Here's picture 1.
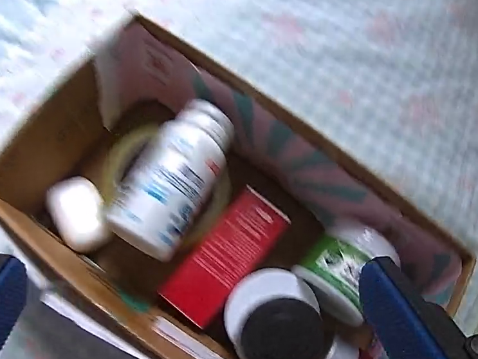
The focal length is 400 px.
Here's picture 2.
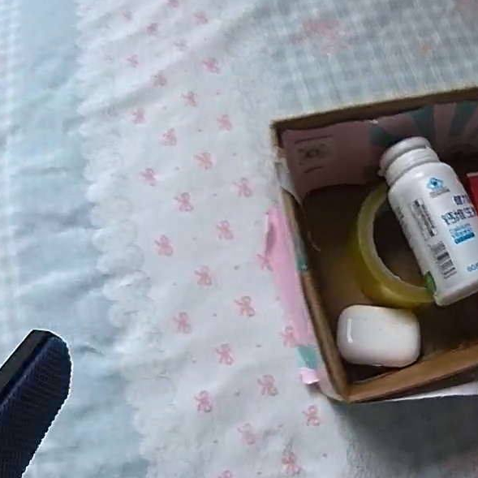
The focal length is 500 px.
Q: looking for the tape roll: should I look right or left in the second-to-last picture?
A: Left.
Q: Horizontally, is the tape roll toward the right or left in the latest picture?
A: Right.
